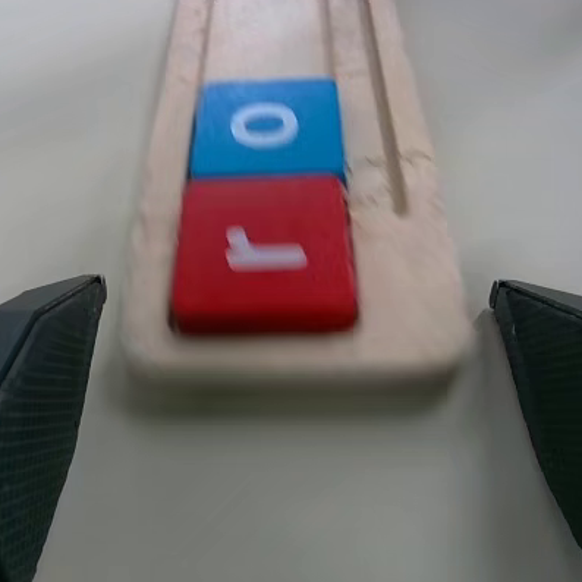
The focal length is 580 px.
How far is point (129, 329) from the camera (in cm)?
9.1
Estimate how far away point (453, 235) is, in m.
0.117
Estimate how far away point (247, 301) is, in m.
0.086
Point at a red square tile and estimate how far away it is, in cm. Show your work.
Pixel: (264, 264)
Opposite edges: (176, 259), (350, 252)
Size in pixels = sqrt((350 - 176)^2 + (259 - 252)^2) = 174 px
Real size: about 2.8 cm
Distance = focal length * real size / size in pixels = 580 * 2.8 / 174 = 9.3 cm
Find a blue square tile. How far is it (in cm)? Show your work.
Pixel: (257, 128)
Opposite edges: (195, 127), (341, 129)
Size in pixels = sqrt((341 - 195)^2 + (129 - 127)^2) = 146 px
Real size: about 2.8 cm
Distance = focal length * real size / size in pixels = 580 * 2.8 / 146 = 11.1 cm
